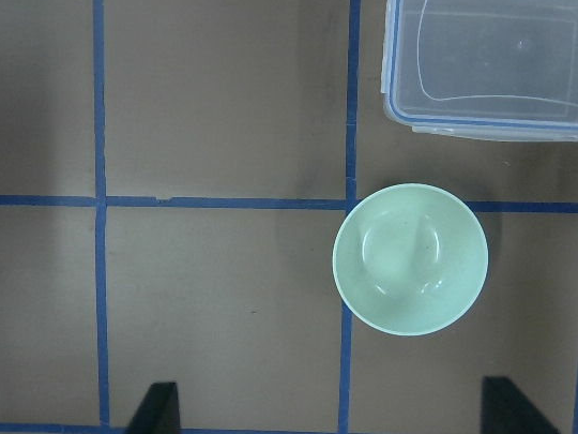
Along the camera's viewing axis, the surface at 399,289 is 0.476 metres out.
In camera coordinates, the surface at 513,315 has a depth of 0.486 metres.
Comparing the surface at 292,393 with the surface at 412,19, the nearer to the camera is the surface at 412,19.
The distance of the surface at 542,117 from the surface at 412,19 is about 0.131 metres.
